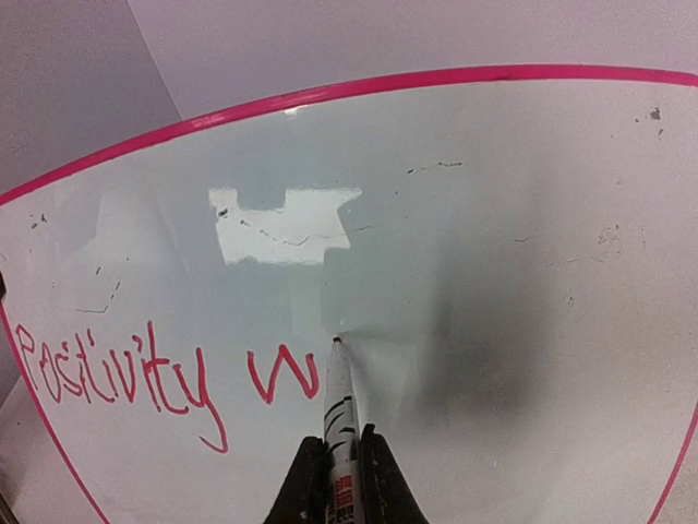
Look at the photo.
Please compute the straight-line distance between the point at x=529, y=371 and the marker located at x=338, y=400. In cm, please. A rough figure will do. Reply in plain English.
From the point at x=529, y=371 to the marker located at x=338, y=400 it is 9 cm.
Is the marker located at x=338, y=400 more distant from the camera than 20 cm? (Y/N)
N
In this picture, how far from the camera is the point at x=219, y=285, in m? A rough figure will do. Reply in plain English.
The distance between the lens and the point at x=219, y=285 is 0.15 m.
